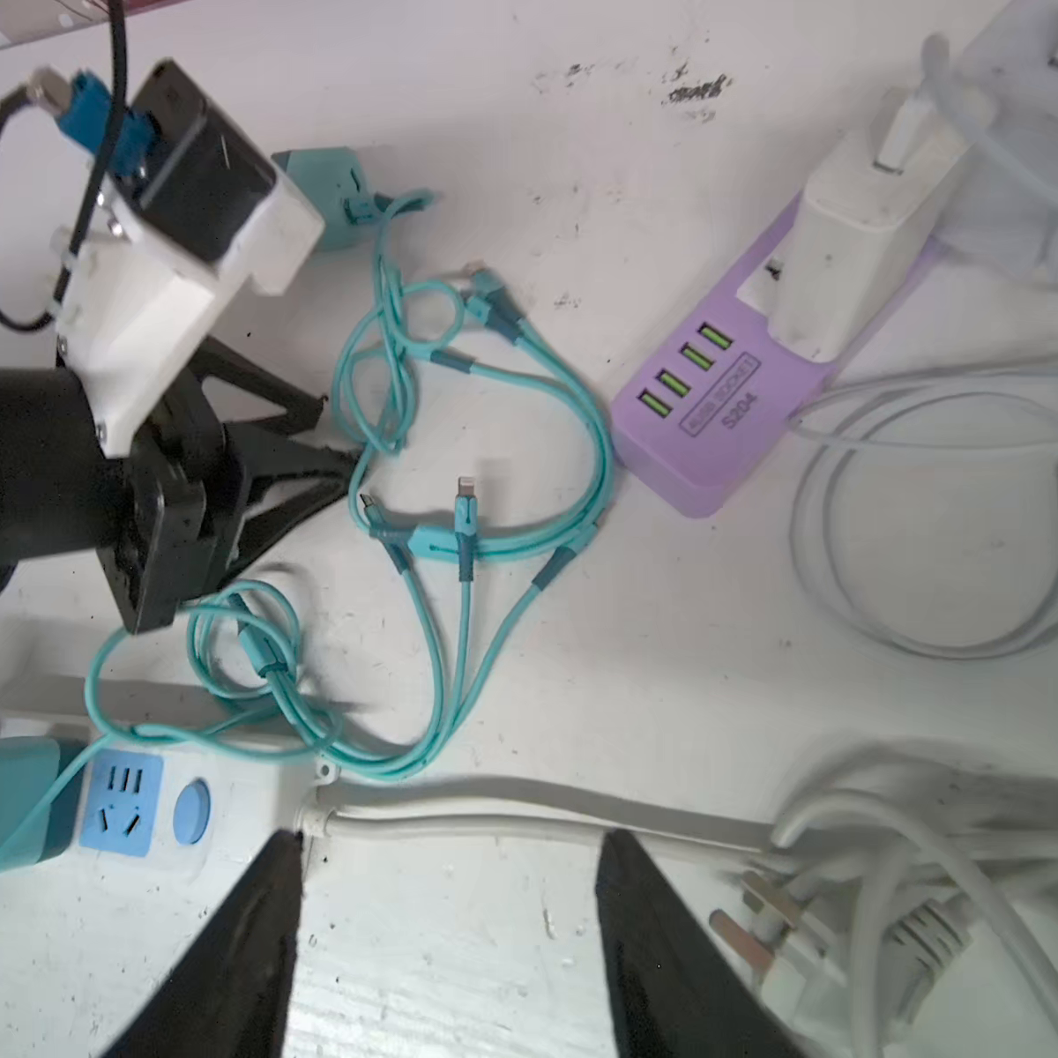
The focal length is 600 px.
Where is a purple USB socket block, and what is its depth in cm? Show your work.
Location: (693, 438)
Edges: (711, 292), (821, 390)
Size in pixels = √((821 - 711)² + (390 - 292)²) = 147 px
True size ≈ 5.0 cm
Distance = focal length × true size / size in pixels = 600 × 5.0 / 147 = 20.4 cm
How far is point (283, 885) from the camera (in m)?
0.083
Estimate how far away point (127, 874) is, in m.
0.252
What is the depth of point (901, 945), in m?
0.157
